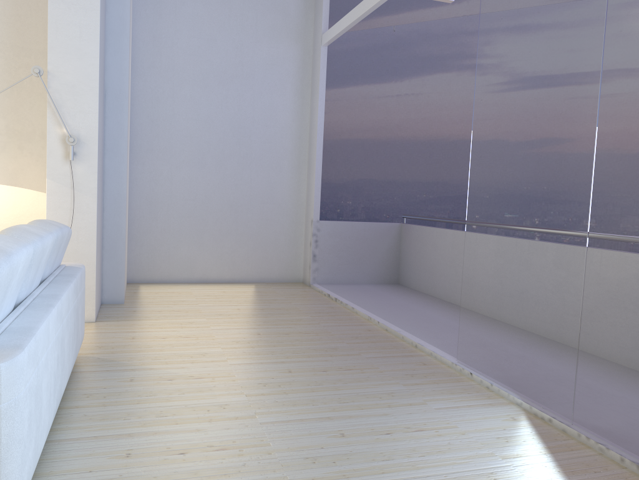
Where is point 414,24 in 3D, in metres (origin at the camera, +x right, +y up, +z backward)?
(1.57, 3.59, -9.21)

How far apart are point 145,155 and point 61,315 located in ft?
13.3

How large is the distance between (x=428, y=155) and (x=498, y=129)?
609 centimetres

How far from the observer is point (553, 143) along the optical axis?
108 inches

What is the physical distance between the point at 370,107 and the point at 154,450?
27.1 ft

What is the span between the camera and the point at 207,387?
296 centimetres

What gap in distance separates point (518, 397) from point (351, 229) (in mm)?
3806

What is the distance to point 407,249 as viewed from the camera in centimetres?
658

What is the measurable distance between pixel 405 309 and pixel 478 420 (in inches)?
99.8

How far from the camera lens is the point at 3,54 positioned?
4547 mm

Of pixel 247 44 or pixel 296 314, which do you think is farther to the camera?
pixel 247 44

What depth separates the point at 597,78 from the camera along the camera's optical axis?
8.17 feet

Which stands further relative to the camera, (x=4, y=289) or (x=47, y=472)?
(x=47, y=472)

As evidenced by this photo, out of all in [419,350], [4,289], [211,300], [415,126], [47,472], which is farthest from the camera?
[415,126]

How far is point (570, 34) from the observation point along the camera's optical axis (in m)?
2.65

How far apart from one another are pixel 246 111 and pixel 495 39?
3678 millimetres

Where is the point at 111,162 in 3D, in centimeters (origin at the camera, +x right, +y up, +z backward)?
(-184, 69, -489)

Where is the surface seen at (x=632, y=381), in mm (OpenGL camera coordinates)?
(1291, -583, -2282)

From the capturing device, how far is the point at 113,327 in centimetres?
414

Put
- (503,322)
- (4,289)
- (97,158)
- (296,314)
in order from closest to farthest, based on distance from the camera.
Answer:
(4,289) → (503,322) → (97,158) → (296,314)

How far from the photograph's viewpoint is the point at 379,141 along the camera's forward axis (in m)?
9.63

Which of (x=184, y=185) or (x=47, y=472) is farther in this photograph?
(x=184, y=185)

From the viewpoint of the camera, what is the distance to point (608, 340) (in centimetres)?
240
